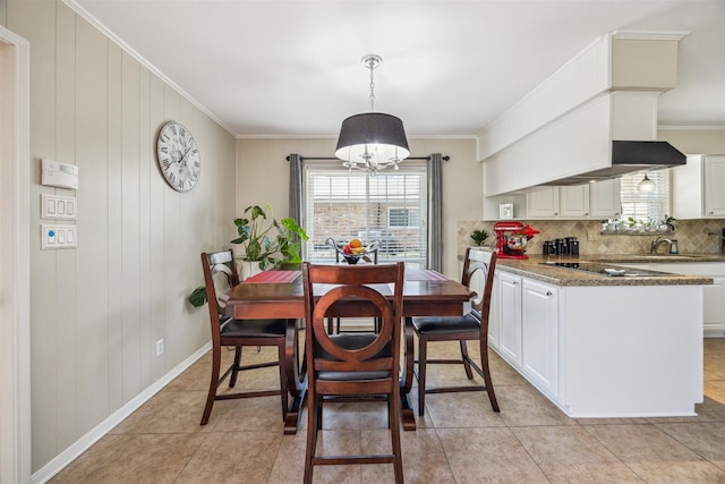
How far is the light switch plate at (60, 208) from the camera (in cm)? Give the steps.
Edge pixels: (40, 206), (76, 206)
True size ≈ 18.8 cm
Size in pixels = 76 - 40 = 36 px
Focal length ≈ 330 px
Depth = focal length × true size / size in pixels = 330 × 18.8 / 36 = 172.3 cm
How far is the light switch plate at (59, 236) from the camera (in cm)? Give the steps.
Edge pixels: (40, 236), (77, 236)
True size ≈ 19.0 cm
Size in pixels = 77 - 40 = 37 px
Depth = focal length × true size / size in pixels = 330 × 19.0 / 37 = 169.5 cm
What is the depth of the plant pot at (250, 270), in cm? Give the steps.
Edge pixels: (239, 271), (262, 271)
True size ≈ 26.2 cm
Size in pixels = 262 - 239 = 23 px
Depth = focal length × true size / size in pixels = 330 × 26.2 / 23 = 375.9 cm
